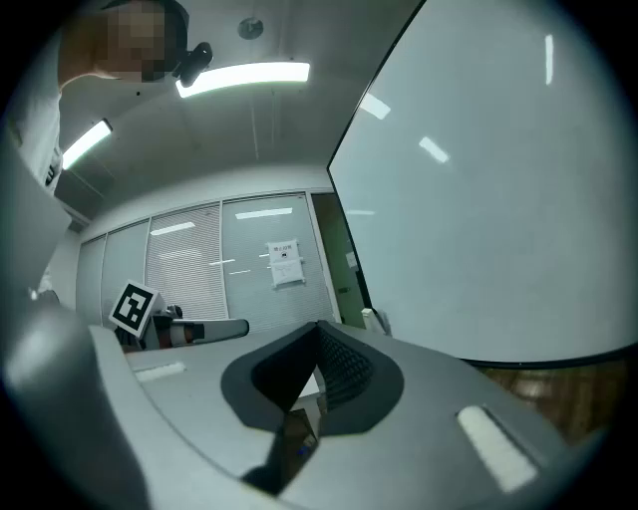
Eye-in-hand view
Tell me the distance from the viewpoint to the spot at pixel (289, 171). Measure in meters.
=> Maybe 1.96 m.
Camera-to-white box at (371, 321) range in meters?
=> 0.49 m from the camera.
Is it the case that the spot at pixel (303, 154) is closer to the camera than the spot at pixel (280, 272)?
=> No
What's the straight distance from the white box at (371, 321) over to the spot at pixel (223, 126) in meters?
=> I'd say 2.86 m.
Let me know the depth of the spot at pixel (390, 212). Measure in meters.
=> Around 0.43 m.
